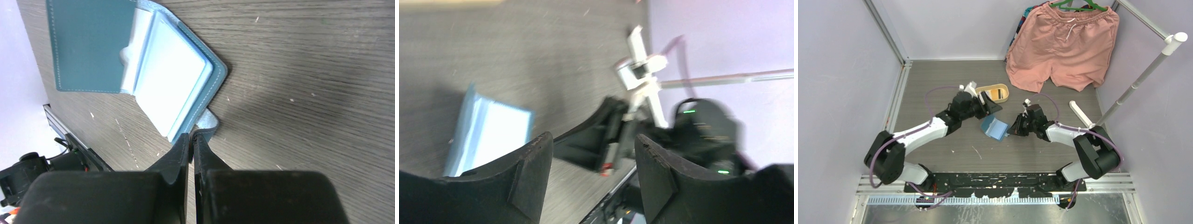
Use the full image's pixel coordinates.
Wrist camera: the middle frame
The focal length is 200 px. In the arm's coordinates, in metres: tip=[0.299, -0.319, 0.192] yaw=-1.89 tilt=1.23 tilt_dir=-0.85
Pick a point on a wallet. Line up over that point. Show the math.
Wallet: at (492, 136)
Going straight down, the gripper lands at: (490, 134)
Gap right in the picture ≈ 0.003 m
Gap up in the picture ≈ -0.002 m
Picture right, in the arm's axes = (cos(yaw), sin(yaw)) = (cos(-1.89), sin(-1.89)) = (-0.314, -0.949)
Picture up, in the arm's axes = (-sin(yaw), cos(yaw)) = (0.949, -0.314)
Move = gap right × picture right + gap up × picture up = 0.003 × (-0.314, -0.949) + (-0.002) × (0.949, -0.314) = (-0.003, -0.002) m
New position = tip + move = (0.299, -0.319) + (-0.003, -0.002) = (0.296, -0.321) m
Length of the move = √((-0.003)² + (-0.002)²) = 0.004 m
Lined up before the move (within 0.02 m)? 0.004 < 0.02, so yes
